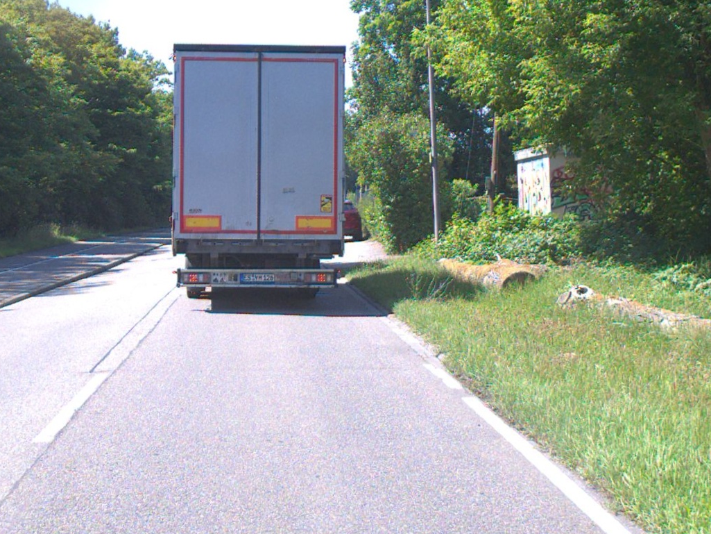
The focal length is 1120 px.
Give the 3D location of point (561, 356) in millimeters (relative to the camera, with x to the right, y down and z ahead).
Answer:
(1703, 703, 9518)

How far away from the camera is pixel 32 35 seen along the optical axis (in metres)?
47.3

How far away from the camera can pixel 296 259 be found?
57.5 ft

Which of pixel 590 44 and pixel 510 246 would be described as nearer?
pixel 590 44

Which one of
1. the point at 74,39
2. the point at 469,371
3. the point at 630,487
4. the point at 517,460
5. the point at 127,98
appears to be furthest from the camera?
the point at 127,98

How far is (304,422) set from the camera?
317 inches

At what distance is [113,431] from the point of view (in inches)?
297

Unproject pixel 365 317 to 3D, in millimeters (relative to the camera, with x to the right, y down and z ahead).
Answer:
(131, 671, 15838)

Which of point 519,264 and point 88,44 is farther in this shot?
point 88,44

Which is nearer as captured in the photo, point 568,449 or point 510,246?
point 568,449

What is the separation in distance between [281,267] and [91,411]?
9.39 meters

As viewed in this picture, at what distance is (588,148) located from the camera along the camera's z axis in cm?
1969

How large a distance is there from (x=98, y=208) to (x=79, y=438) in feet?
215

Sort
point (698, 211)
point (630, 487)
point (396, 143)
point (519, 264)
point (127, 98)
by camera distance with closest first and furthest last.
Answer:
point (630, 487) < point (519, 264) < point (698, 211) < point (396, 143) < point (127, 98)

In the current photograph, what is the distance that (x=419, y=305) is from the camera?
49.4 feet

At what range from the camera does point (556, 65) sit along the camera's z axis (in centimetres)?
1653

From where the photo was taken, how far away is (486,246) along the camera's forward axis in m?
20.8

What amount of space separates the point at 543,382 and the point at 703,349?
2083 millimetres

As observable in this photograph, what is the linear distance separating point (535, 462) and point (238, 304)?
11.2 metres

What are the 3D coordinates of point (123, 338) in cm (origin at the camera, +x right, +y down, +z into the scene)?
(-274, 81, 1310)

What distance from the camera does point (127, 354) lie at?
11566 mm

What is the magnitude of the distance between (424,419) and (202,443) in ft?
5.65

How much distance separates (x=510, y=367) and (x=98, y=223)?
6499 centimetres
